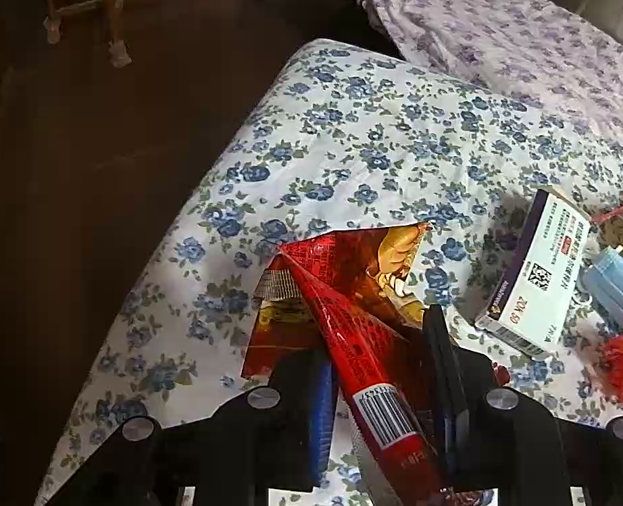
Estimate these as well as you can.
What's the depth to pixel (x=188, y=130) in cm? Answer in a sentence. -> The camera depth at pixel (x=188, y=130) is 100.9 centimeters.
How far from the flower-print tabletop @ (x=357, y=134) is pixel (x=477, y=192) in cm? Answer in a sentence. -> The estimated distance from the flower-print tabletop @ (x=357, y=134) to pixel (x=477, y=192) is 9.3 centimeters.
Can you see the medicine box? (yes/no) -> yes
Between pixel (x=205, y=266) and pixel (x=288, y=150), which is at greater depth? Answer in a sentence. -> Of pixel (x=205, y=266) and pixel (x=288, y=150), the more distant from the viewpoint is pixel (x=288, y=150).
